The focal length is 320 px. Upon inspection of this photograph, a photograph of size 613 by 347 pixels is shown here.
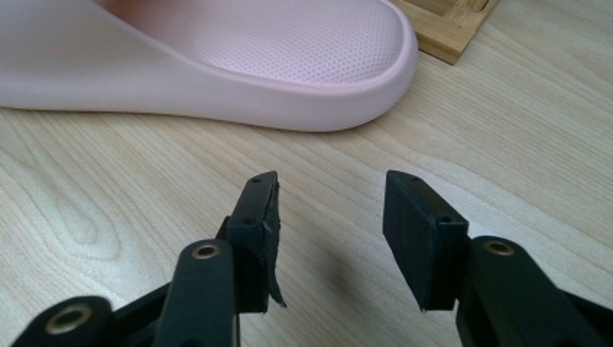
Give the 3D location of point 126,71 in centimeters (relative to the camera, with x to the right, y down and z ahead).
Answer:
(-8.1, -4.6, 14.0)

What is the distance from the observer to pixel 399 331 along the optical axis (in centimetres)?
11.9

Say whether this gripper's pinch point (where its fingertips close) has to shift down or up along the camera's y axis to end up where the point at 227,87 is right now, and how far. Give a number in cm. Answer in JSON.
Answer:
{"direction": "up", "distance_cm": 4.5}

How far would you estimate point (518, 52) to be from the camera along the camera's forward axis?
0.597 ft

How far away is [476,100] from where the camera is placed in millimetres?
167

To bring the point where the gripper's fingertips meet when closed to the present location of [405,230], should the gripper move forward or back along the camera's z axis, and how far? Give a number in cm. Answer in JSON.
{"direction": "back", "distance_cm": 2.6}

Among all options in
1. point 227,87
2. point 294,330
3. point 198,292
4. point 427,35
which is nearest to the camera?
point 198,292

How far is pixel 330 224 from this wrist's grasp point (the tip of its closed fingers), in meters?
0.030

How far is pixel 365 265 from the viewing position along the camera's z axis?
13.0 centimetres

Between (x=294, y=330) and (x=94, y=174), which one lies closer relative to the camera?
(x=294, y=330)

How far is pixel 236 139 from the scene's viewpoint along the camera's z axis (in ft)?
0.519

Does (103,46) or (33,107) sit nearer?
(103,46)

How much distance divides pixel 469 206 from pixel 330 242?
65 millimetres

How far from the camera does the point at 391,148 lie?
0.155 meters

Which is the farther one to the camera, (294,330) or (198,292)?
(294,330)

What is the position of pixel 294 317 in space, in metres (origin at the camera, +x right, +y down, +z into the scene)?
(-0.005, 0.056, 0.122)

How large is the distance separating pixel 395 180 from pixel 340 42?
3.18 inches

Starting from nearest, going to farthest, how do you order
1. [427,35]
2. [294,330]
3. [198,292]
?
[198,292], [294,330], [427,35]

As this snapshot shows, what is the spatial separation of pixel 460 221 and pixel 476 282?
0.53 inches

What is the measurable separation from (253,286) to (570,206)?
14.7 centimetres

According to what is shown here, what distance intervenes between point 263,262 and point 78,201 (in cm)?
12.0

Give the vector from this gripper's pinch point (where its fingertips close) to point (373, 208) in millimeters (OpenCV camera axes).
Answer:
(22, 9, 29)

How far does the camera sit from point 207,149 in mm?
156

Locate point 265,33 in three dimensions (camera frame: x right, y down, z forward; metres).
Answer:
(-0.019, -0.066, 0.149)

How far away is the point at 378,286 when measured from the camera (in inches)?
4.97

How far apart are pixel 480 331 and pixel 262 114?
0.117 meters

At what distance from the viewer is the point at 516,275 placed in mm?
60
